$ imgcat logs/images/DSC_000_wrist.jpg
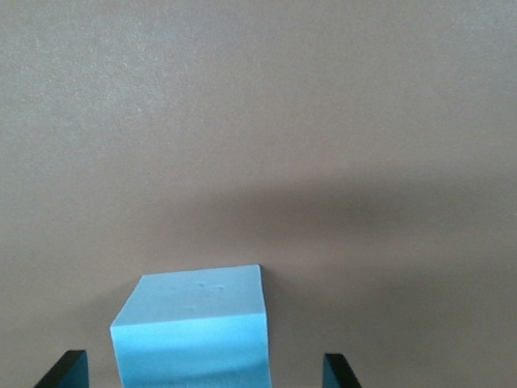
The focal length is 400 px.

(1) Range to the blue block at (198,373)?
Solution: ~15.0 centimeters.
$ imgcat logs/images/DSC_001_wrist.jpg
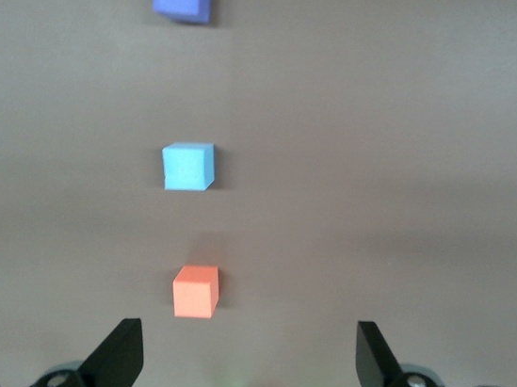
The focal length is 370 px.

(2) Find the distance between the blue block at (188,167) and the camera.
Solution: ~53.0 centimeters.
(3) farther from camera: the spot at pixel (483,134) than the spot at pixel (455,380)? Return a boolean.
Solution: False
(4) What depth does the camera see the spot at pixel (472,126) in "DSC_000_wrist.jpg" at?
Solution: ~20.5 centimeters.
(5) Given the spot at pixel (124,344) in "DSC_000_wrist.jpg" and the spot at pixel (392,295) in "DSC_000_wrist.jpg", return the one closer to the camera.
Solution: The spot at pixel (124,344) in "DSC_000_wrist.jpg".
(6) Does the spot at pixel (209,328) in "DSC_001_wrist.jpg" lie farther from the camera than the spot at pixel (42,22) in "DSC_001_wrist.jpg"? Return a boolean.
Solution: True
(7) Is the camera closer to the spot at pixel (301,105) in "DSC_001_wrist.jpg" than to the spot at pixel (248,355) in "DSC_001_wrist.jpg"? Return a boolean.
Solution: True
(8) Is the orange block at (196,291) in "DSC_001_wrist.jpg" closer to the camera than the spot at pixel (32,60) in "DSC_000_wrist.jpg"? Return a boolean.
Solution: False
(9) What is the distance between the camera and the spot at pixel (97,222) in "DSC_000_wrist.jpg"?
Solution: ~20.0 centimeters.
